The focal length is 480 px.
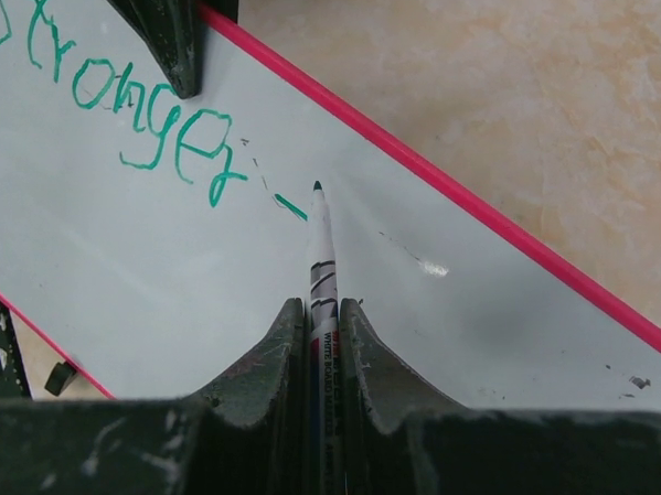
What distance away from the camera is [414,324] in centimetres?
21.0

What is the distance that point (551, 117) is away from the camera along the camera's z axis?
427 millimetres

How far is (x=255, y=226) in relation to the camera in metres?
0.227

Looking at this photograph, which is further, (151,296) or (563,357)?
(151,296)

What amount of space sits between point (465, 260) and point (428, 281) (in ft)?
0.061

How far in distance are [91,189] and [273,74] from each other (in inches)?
5.67

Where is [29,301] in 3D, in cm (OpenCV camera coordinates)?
(-22.6, 4.1, 36.0)

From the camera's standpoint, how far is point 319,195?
0.181m

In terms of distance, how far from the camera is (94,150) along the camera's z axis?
0.256 meters

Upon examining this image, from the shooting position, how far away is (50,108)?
25.9 cm

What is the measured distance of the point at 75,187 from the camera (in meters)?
0.278

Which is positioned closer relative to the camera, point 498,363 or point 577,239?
point 498,363

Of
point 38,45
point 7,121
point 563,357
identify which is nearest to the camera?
point 563,357

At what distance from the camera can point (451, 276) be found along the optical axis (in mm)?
192

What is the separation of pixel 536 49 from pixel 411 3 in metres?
0.125

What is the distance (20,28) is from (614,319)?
0.307 metres

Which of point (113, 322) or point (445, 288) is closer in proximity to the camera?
point (445, 288)

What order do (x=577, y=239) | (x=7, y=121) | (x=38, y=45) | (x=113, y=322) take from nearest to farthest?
(x=38, y=45) → (x=7, y=121) → (x=113, y=322) → (x=577, y=239)

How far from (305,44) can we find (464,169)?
186 millimetres

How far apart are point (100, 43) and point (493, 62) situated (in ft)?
1.127

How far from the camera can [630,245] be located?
1.337 feet

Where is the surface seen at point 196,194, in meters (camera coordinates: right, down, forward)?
(-0.066, -0.026, 0.235)

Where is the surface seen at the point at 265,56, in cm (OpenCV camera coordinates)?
(-2.6, -7.5, 18.7)
